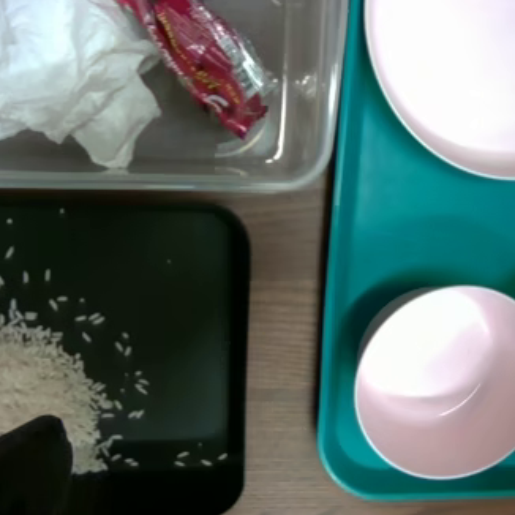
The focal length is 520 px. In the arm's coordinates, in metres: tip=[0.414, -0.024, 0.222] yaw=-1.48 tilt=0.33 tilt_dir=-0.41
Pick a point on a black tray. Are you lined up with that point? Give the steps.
Black tray: pixel (149, 259)
Where the gripper would land: (255, 259)
Offset right in the image ~ -0.063 m
Offset up in the image ~ 0.002 m
Image right, in the arm's axes = (cos(yaw), sin(yaw)) = (cos(-1.48), sin(-1.48)) = (0.091, -0.996)
Image up, in the arm's axes = (-sin(yaw), cos(yaw)) = (0.996, 0.091)
Move = offset right * image right + offset up * image up = -0.063 * (0.091, -0.996) + 0.002 * (0.996, 0.091) = (-0.004, 0.063) m
Target = tip + move = (0.414, -0.024) + (-0.004, 0.063) = (0.410, 0.039) m
Distance to move = sqrt((-0.004)**2 + 0.063**2) = 0.063 m
Lined up (within 0.02 m)? 0.063 >= 0.02, so no
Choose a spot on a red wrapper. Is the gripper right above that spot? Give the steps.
Red wrapper: pixel (209, 56)
Where the gripper would land: (255, 259)
Offset right in the image ~ -0.024 m
Offset up in the image ~ 0.112 m
Image right, in the arm's axes = (cos(yaw), sin(yaw)) = (cos(-1.48), sin(-1.48)) = (0.091, -0.996)
Image up, in the arm's axes = (-sin(yaw), cos(yaw)) = (0.996, 0.091)
Move = offset right * image right + offset up * image up = -0.024 * (0.091, -0.996) + 0.112 * (0.996, 0.091) = (0.109, 0.034) m
Target = tip + move = (0.414, -0.024) + (0.109, 0.034) = (0.523, 0.010) m
Distance to move = sqrt(0.109**2 + 0.034**2) = 0.114 m
Lined up (within 0.02 m)? 0.114 >= 0.02, so no
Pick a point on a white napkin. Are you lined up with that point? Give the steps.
White napkin: pixel (29, 48)
Where the gripper would land: (255, 259)
Offset right in the image ~ -0.103 m
Offset up in the image ~ 0.107 m
Image right, in the arm's axes = (cos(yaw), sin(yaw)) = (cos(-1.48), sin(-1.48)) = (0.091, -0.996)
Image up, in the arm's axes = (-sin(yaw), cos(yaw)) = (0.996, 0.091)
Move = offset right * image right + offset up * image up = -0.103 * (0.091, -0.996) + 0.107 * (0.996, 0.091) = (0.097, 0.112) m
Target = tip + move = (0.414, -0.024) + (0.097, 0.112) = (0.511, 0.088) m
Distance to move = sqrt(0.097**2 + 0.112**2) = 0.148 m
Lined up (within 0.02 m)? 0.148 >= 0.02, so no
